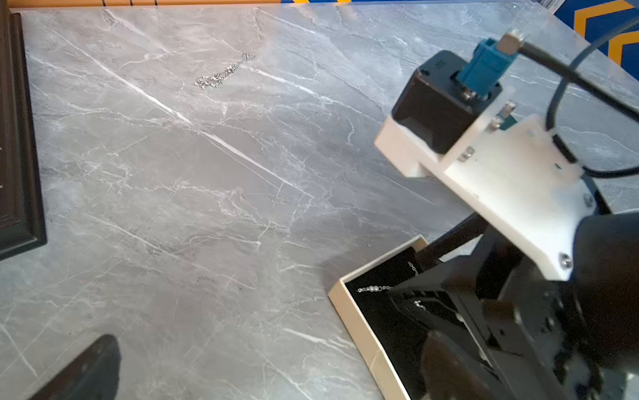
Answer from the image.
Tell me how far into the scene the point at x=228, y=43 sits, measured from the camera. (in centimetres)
39 cm, roughly.
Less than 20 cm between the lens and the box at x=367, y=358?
No
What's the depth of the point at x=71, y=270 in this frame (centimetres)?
I'd say 21 cm.
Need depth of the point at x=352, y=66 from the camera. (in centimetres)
Looks like 43 cm.
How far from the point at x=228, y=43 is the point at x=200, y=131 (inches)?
Looks like 6 in.
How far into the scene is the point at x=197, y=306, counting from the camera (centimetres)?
Around 23 cm.
